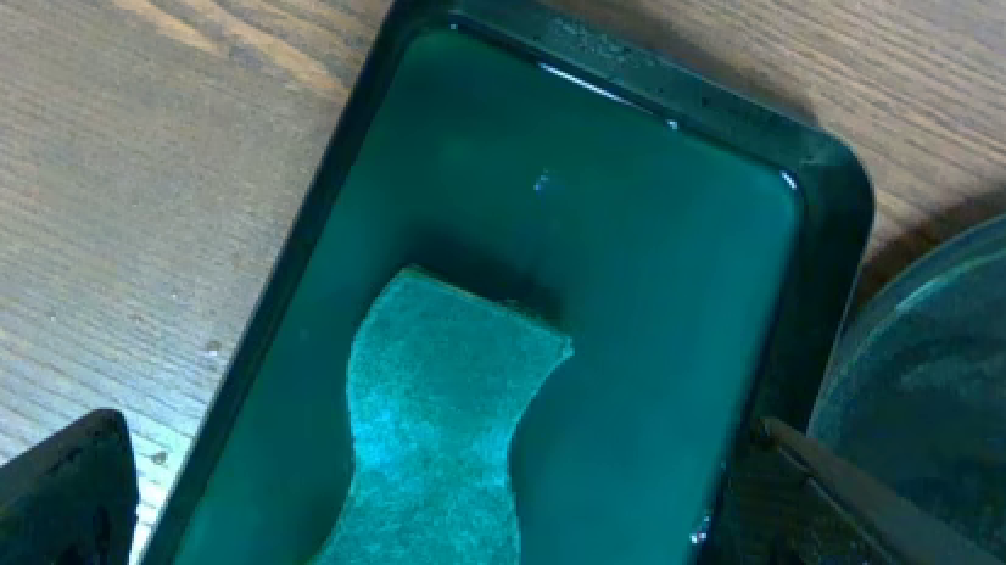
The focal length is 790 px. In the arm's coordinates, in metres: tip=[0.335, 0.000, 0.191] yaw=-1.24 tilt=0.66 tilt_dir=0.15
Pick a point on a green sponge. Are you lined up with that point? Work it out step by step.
Green sponge: pixel (454, 359)
Going straight down, the gripper lands at: (358, 373)
Gap right in the image ≈ 0.032 m
Gap up in the image ≈ 0.005 m
Image right, in the arm's axes = (cos(yaw), sin(yaw)) = (cos(-1.24), sin(-1.24)) = (0.325, -0.946)
Image up, in the arm's axes = (-sin(yaw), cos(yaw)) = (0.946, 0.325)
Move = gap right × image right + gap up × image up = 0.032 × (0.325, -0.946) + 0.005 × (0.946, 0.325) = (0.015, -0.029) m
Target = tip + move = (0.335, 0.000) + (0.015, -0.029) = (0.350, -0.029) m
Length of the move = √(0.015² + (-0.029)²) = 0.033 m
Lined up (within 0.02 m)? 0.033 ≥ 0.02, so no
